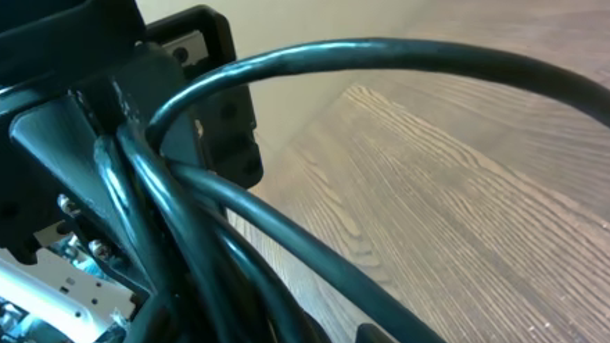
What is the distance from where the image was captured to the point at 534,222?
40.4cm

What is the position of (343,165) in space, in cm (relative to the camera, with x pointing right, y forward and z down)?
(5.8, 72.3, -0.9)

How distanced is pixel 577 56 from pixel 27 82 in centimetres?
55.5

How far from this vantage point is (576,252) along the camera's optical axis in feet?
1.179

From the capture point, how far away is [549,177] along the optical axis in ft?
1.404

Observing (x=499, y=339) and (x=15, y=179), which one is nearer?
(x=15, y=179)

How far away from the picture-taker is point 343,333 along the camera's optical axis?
46.4cm

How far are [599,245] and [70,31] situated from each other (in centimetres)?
37.5

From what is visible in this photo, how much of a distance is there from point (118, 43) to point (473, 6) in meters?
0.790

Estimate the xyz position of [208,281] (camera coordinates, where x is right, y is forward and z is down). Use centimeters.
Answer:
(-1.8, 8.2, 2.0)

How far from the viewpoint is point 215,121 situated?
0.162m

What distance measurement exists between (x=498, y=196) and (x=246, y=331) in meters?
0.417

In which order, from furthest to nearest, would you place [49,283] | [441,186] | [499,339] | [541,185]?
1. [441,186]
2. [541,185]
3. [49,283]
4. [499,339]

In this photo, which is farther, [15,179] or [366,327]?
[15,179]

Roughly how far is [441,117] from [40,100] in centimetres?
56.9

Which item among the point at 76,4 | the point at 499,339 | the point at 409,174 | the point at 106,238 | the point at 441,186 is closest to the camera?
the point at 76,4

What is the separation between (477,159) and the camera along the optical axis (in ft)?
1.679

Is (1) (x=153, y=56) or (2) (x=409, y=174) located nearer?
(1) (x=153, y=56)

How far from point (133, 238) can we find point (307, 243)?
3.5 centimetres

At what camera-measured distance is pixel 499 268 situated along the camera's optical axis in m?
0.394

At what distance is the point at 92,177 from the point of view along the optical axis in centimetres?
10.3

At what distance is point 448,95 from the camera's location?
0.650m

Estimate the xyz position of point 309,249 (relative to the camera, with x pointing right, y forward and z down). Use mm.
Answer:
(1, 81, 14)
